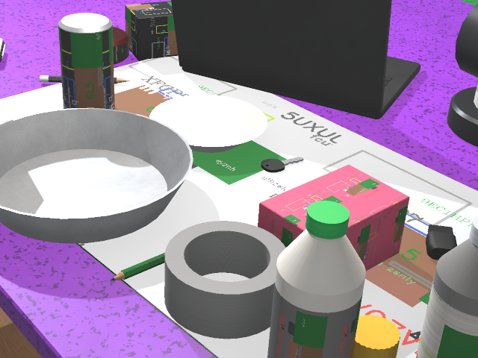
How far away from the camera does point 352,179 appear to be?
0.781 meters

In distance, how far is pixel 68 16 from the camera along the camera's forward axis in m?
0.984

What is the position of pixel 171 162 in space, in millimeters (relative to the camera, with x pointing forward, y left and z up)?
(886, 76, 18)

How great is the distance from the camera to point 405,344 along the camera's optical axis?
2.221 feet

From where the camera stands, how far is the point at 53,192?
33.46 inches

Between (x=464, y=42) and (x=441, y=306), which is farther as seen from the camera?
(x=464, y=42)

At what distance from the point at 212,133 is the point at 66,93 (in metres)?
0.192

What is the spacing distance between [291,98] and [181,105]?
0.550 feet

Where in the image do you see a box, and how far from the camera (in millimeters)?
[151,30], 1179 millimeters

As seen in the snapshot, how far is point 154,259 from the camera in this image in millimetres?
747

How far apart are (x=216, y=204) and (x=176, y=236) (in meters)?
0.145

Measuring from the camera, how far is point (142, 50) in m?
1.189

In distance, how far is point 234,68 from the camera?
1.114 m

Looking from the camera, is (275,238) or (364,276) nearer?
(364,276)

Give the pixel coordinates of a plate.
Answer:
(211,121)

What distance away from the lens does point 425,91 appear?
1156 millimetres

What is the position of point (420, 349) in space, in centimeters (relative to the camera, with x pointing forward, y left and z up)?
(63.3, -14.6, -13.7)

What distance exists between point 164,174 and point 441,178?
0.324 meters

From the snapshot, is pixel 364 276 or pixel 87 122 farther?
pixel 87 122
